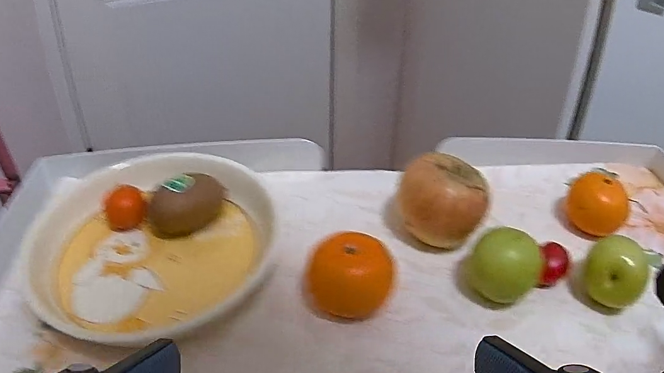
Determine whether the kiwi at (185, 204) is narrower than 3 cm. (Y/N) N
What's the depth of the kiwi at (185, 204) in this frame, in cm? around 33.7 cm
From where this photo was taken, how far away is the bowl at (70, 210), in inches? around 13.8 in
